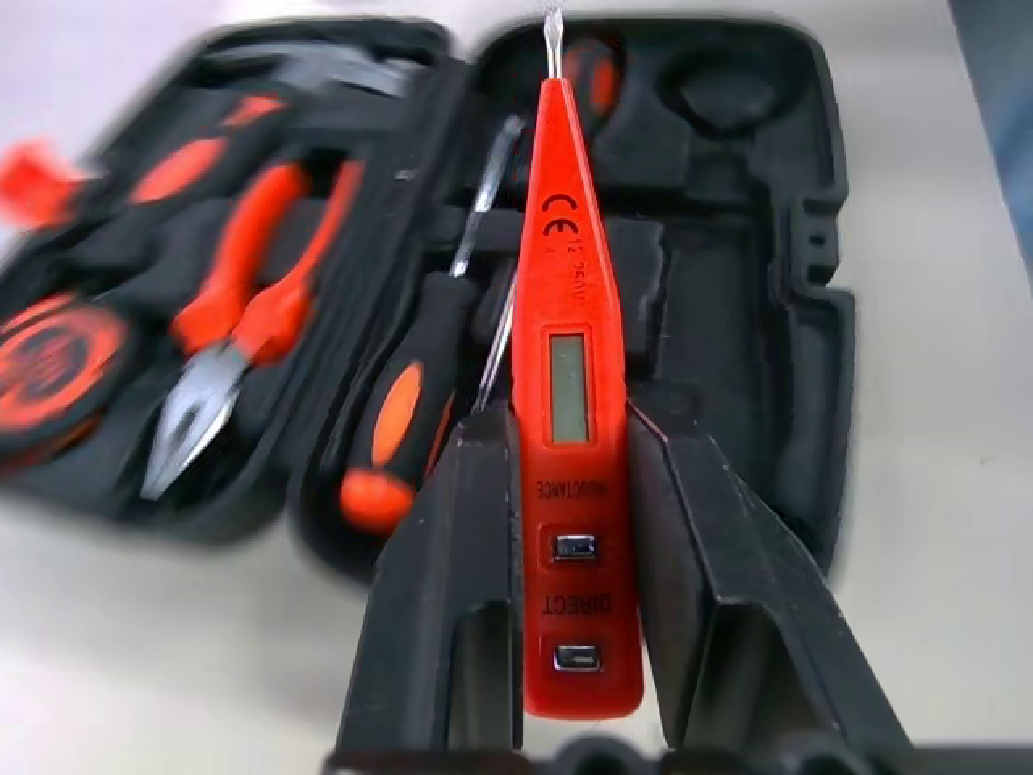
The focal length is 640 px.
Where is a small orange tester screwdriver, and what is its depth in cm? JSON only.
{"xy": [567, 388], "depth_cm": 9.0}
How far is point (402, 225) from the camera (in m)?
0.216
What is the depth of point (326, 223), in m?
0.225
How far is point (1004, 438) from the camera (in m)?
0.176
